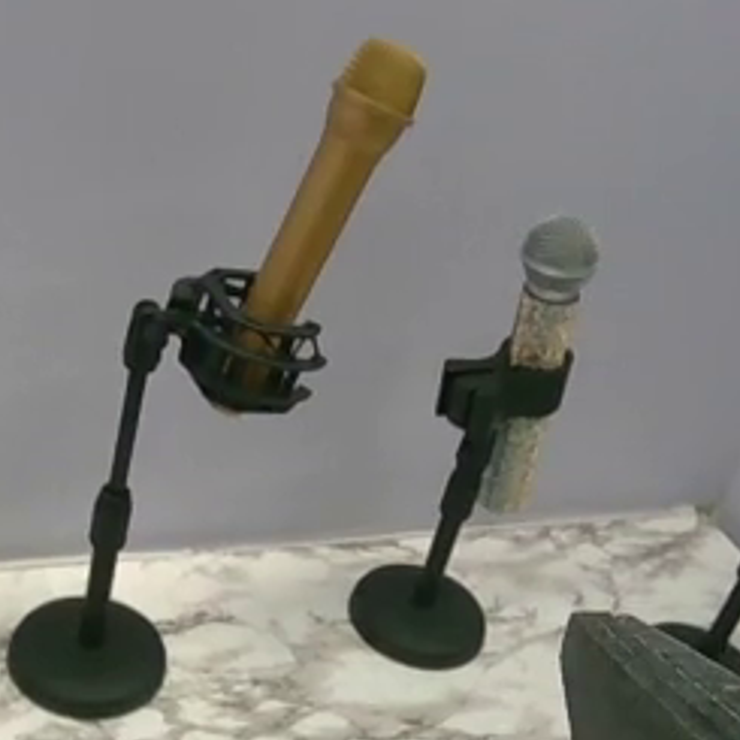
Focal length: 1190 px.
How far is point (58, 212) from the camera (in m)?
0.756
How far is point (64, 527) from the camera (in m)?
0.911
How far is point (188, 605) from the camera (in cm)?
90.4
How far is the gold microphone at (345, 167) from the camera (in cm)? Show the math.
Real span ≈ 16.9 cm
Edge pixels: (280, 325), (396, 46)
Span in the image = √((396 − 280)² + (325 − 46)²) = 302 px
Distance from the camera = focal length × real span ÷ span in the image = 1190 × 16.9 ÷ 302 = 66.6 cm
